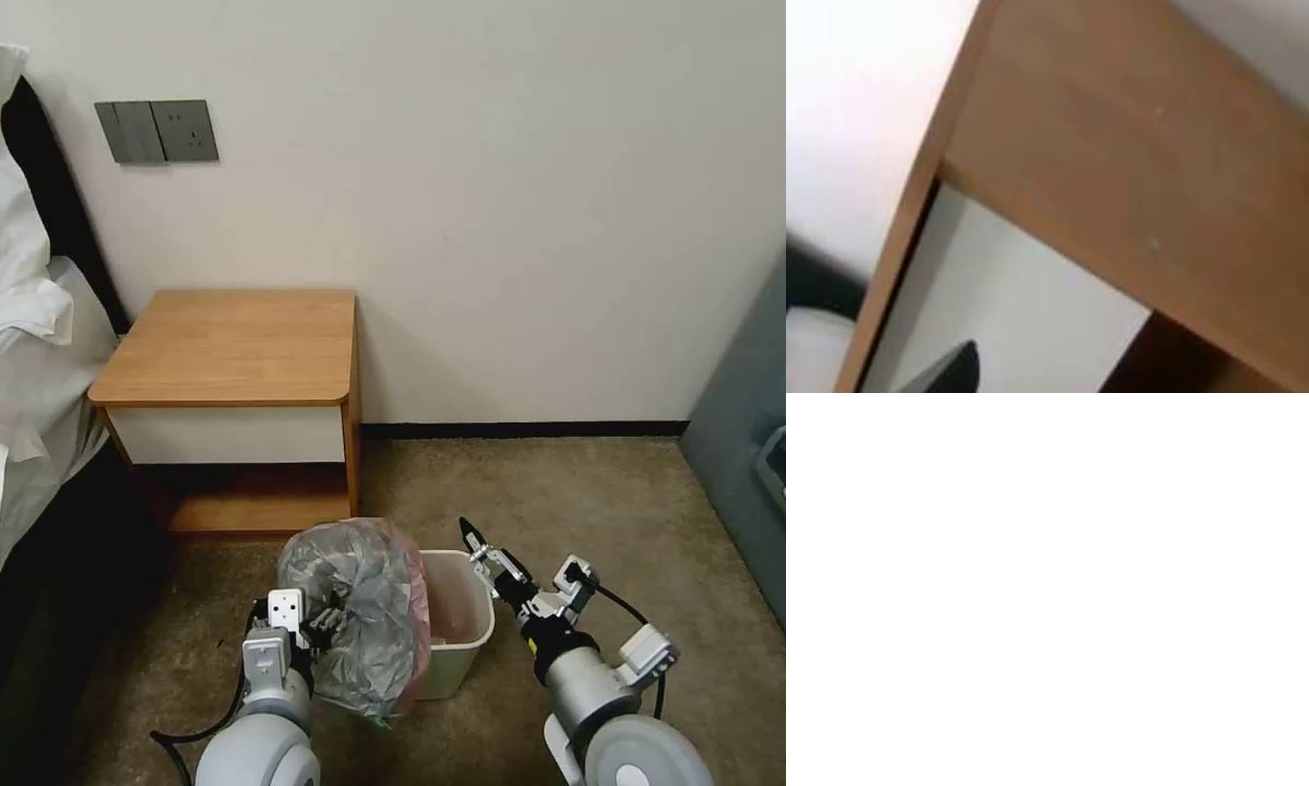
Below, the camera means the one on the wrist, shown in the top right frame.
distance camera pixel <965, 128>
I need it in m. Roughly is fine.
Approx. 0.40 metres
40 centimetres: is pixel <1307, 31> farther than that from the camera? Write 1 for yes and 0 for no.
1
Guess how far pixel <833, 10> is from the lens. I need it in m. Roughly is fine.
Approx. 0.73 metres
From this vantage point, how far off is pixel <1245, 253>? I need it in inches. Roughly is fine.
Approx. 19 inches
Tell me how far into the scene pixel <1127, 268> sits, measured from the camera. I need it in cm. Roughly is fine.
Approx. 40 centimetres
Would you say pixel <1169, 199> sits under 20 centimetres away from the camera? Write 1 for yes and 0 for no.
0
